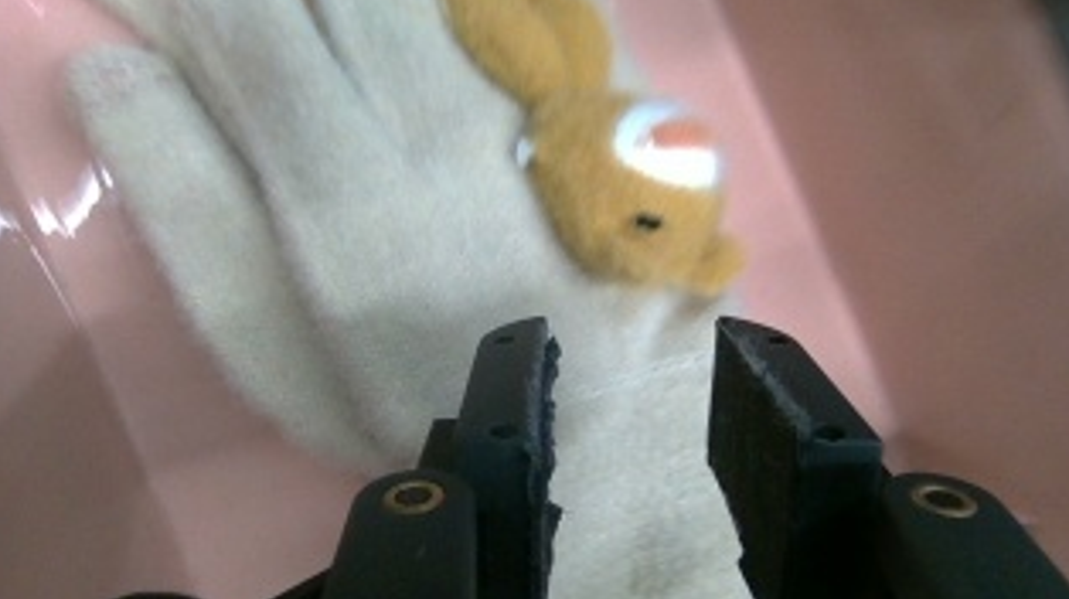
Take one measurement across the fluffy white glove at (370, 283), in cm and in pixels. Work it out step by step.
Real size ≈ 6.4 cm
Endpoints: (237, 387), (517, 170)
Size in pixels = √((517 − 237)² + (387 − 170)²) = 354 px
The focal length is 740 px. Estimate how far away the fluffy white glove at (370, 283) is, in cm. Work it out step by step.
Depth = focal length × real size / size in pixels = 740 × 6.4 / 354 = 13.4 cm
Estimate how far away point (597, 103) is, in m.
0.14
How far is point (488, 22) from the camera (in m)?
0.15
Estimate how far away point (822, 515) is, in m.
0.07
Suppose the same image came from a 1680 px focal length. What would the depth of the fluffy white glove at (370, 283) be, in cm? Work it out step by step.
Depth = focal length × real size / size in pixels = 1680 × 6.4 / 354 = 30.4 cm
